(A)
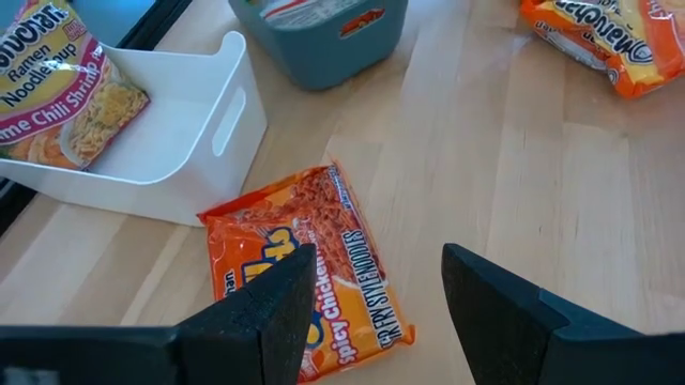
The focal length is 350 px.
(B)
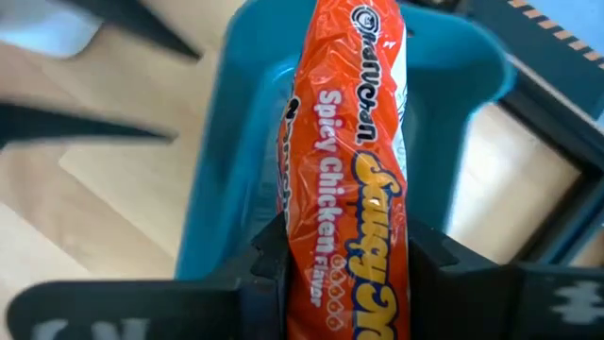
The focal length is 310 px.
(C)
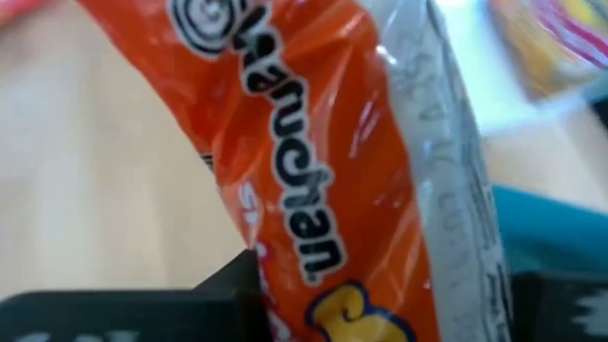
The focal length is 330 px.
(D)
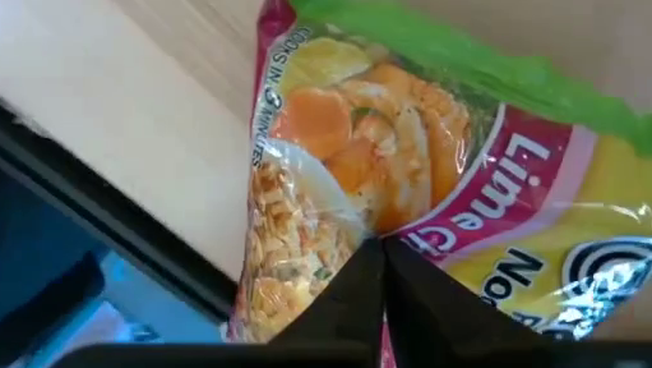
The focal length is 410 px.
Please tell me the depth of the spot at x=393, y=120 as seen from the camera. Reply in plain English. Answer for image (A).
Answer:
Around 311 millimeters.
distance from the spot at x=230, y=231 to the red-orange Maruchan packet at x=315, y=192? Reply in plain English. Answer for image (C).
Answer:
About 208 millimeters apart.
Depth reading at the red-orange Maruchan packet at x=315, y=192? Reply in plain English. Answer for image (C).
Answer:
About 58 millimeters.
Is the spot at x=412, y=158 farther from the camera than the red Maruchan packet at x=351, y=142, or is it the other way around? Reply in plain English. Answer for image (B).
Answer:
Farther: the spot at x=412, y=158
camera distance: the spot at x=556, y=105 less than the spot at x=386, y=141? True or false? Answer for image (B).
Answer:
False
